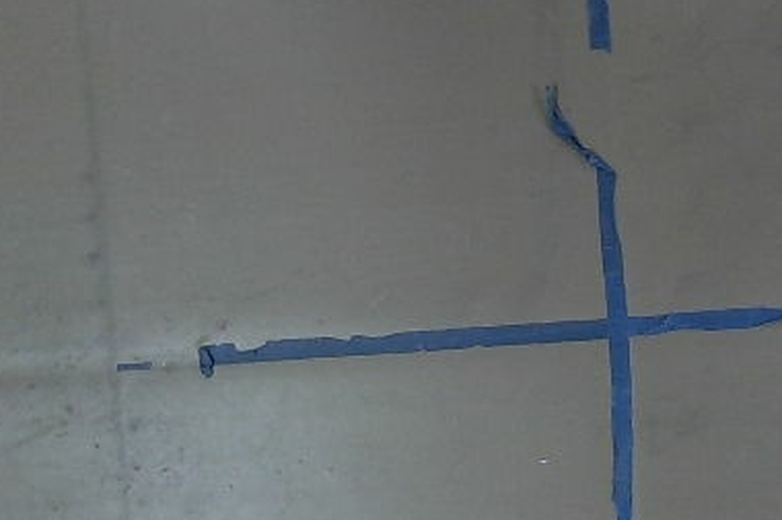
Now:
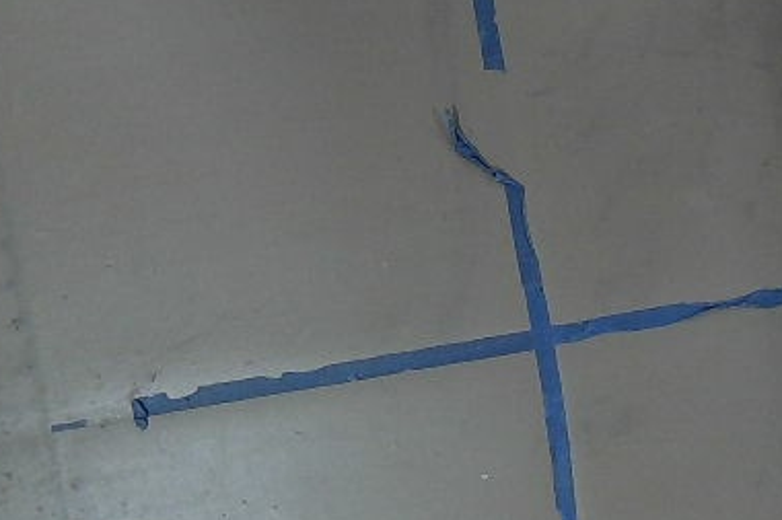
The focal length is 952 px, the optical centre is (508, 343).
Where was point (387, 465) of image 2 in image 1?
[448, 440]
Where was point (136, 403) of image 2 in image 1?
[203, 351]
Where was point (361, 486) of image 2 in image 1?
[419, 457]
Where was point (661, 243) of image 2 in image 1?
[750, 244]
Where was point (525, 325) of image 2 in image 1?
[602, 313]
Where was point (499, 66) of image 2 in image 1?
[604, 47]
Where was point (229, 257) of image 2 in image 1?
[311, 214]
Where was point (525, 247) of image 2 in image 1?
[611, 234]
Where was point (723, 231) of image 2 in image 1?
out of view
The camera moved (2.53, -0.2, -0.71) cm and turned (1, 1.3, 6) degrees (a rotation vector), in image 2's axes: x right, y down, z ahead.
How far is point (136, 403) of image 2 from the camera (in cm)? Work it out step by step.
Same point in image 1: (203, 351)
Lens distortion: small
Corrected for the turn = (203, 351) rotated by (-1, -1.3, -6) degrees = (182, 401)
Shift in x = 182 - 136 = 46 px
Pixels from centre = 182 - 508 = -326 px
Depth = (focal length · move right - pixels from centre · move ahead) / shift = (952 · 2.53 - (-326) · (-0.71)) / 46 = (2408.56 - 231.46) / 46 = 2177.1 / 46 = 47.3 cm
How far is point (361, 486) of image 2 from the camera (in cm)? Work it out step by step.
Same point in image 1: (419, 457)
Lens distortion: small
Corrected for the turn = (419, 457) rotated by (-1, -1.3, -6) degrees = (410, 484)
Shift in x = 410 - 361 = 49 px
Pixels from centre = 410 - 508 = -98 px
Depth = (focal length · move right - pixels from centre · move ahead) / shift = (952 · 2.53 - (-98) · (-0.71)) / 49 = (2408.56 - 69.58) / 49 = 2338.98 / 49 = 47.7 cm
